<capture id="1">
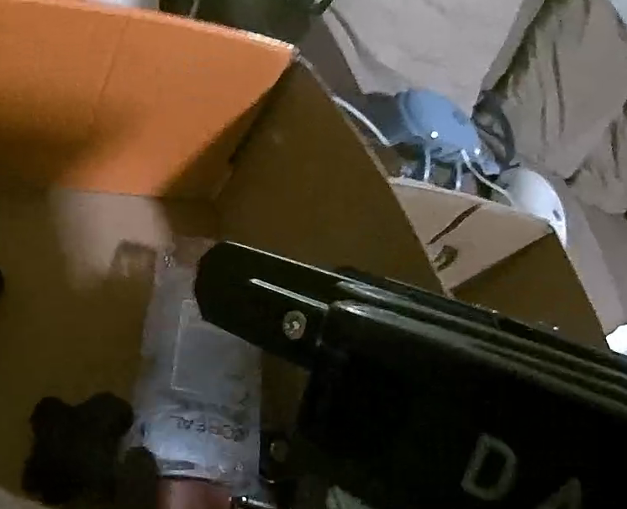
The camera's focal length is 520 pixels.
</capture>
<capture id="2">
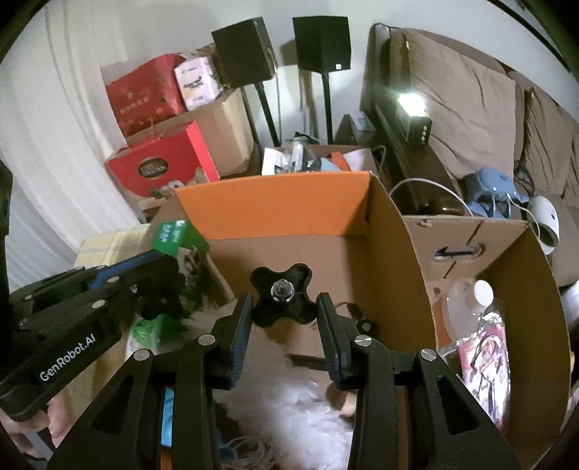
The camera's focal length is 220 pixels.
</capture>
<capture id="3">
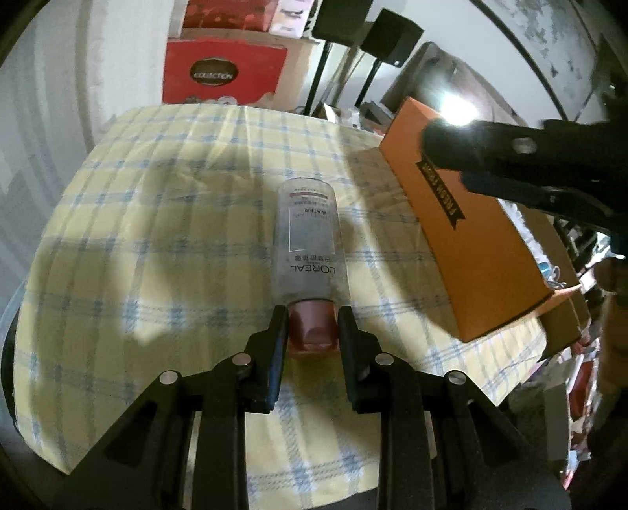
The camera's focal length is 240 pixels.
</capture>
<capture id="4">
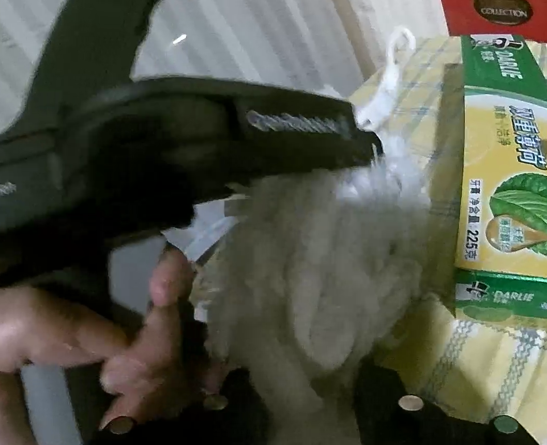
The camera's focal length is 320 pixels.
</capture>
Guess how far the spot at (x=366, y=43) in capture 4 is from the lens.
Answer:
14.0 in
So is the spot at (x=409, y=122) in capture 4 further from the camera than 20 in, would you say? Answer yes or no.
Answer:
No
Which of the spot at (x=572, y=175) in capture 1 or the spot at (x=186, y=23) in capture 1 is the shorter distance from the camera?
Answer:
The spot at (x=186, y=23) in capture 1
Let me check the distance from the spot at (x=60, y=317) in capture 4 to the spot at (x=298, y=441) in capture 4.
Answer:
3.3 in
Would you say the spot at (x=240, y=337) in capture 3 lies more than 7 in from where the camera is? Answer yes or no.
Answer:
No
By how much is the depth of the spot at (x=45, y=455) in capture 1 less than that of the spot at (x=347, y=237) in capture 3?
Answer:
2.6 in
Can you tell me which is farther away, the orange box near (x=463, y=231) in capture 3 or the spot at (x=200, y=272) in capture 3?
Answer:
The orange box near (x=463, y=231) in capture 3
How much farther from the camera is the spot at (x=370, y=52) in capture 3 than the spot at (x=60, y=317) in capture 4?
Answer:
23.1 in
